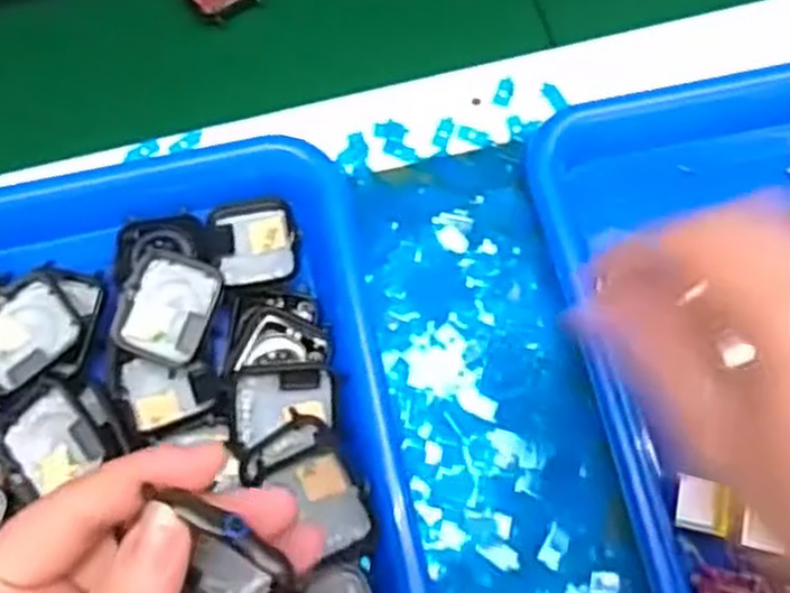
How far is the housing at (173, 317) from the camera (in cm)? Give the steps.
Edge pixels: (186, 257), (145, 359)
Real size ~ 4.5 cm
Apparent size = sqrt((186 - 145)**2 + (359 - 257)**2) = 110 px
Focal length ~ 880 px
Distance = focal length * real size / apparent size = 880 * 4.5 / 110 = 36.0 cm
